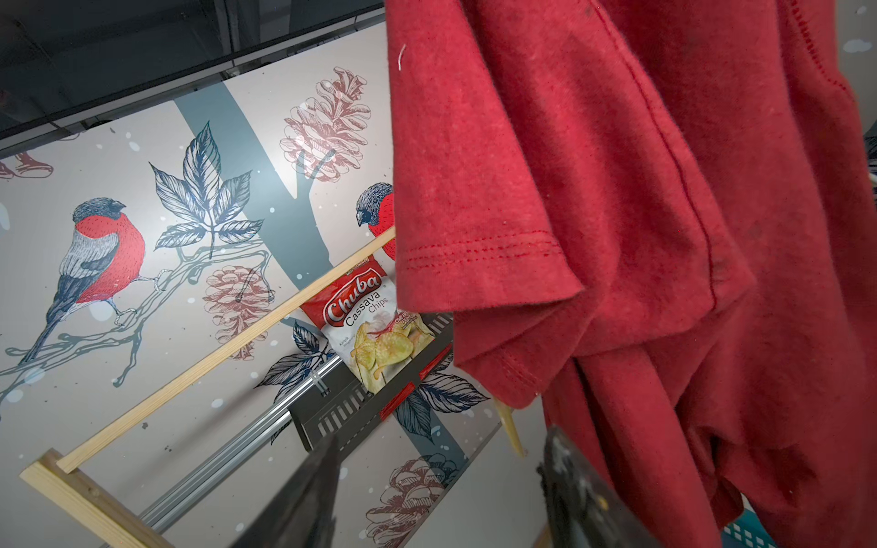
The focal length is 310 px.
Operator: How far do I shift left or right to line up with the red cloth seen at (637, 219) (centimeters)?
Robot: 7.4 cm right.
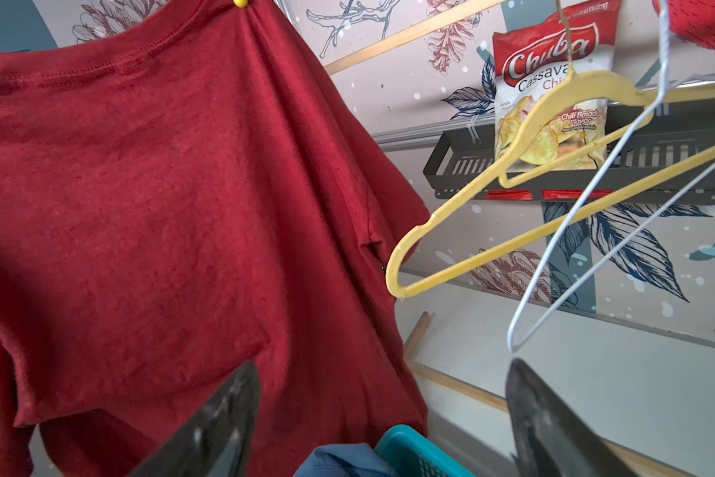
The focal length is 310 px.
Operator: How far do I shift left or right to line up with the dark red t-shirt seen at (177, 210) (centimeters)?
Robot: 21.3 cm left.
